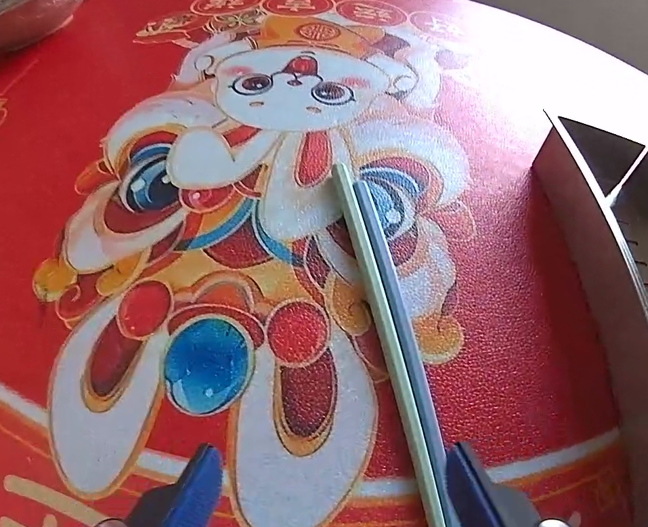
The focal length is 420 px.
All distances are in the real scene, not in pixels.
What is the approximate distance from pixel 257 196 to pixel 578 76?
0.372 metres

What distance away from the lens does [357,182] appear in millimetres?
200

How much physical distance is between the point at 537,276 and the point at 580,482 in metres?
0.099

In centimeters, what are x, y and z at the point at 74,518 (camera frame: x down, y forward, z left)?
(8.7, 11.0, 9.2)

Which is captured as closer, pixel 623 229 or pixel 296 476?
pixel 296 476

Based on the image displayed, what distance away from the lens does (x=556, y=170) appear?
0.207m

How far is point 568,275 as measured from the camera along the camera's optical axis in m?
0.189

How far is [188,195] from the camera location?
0.650ft

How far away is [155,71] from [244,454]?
274mm

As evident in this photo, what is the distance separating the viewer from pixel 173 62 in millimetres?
280

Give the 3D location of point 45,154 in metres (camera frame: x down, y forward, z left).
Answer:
(-0.079, 0.219, 0.176)

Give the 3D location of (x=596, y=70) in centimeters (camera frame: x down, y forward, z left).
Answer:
(-24.3, 37.4, -31.0)

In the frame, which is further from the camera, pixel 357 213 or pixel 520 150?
pixel 520 150

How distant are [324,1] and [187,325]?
0.369m

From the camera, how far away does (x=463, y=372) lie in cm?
15.4

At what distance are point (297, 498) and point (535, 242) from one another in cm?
16.8

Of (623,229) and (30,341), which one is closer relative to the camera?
(30,341)

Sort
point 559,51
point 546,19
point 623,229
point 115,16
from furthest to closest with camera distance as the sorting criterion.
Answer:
point 546,19
point 559,51
point 115,16
point 623,229

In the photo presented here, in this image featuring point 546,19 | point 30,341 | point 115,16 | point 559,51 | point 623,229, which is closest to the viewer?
point 30,341

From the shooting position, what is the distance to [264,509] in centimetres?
12.0

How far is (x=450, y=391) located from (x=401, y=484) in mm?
41

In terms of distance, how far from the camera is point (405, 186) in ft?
0.692

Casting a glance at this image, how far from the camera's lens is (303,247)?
183mm
